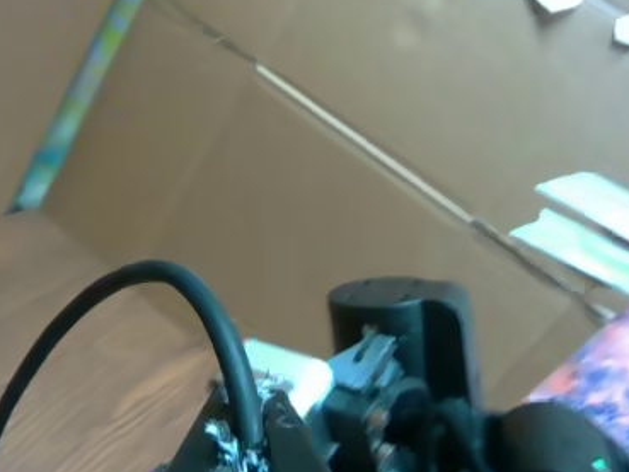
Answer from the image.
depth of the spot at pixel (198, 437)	7 cm.
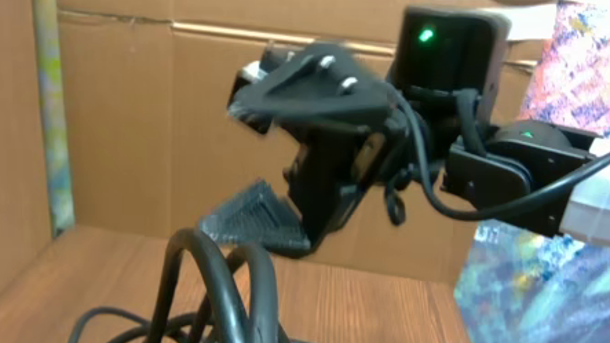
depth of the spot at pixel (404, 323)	81 cm.
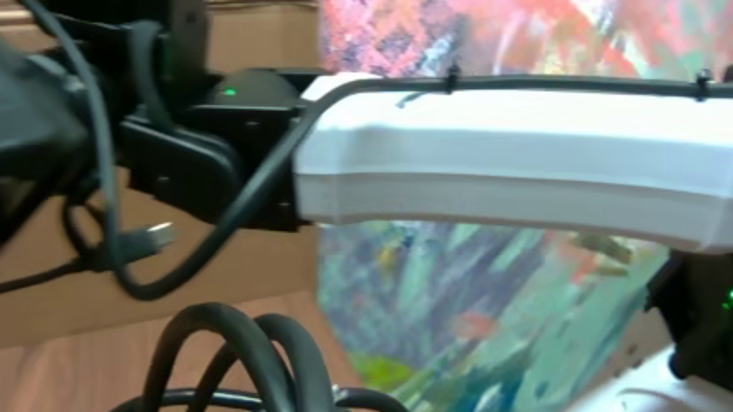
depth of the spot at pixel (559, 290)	116 cm.
